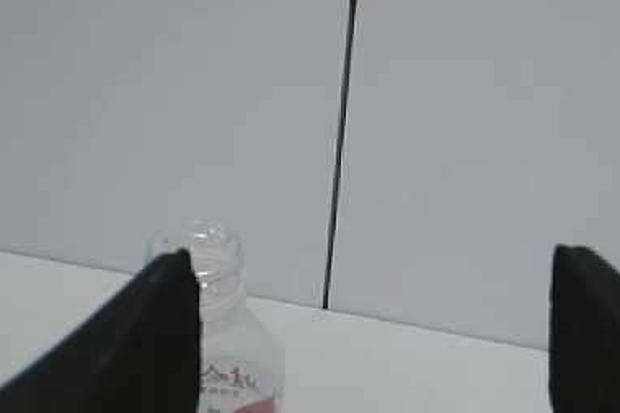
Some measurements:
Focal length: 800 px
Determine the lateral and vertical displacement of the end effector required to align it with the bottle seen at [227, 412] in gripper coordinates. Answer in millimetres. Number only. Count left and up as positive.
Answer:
(+46, -116)
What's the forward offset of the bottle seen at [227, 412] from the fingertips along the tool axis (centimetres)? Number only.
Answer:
10.1
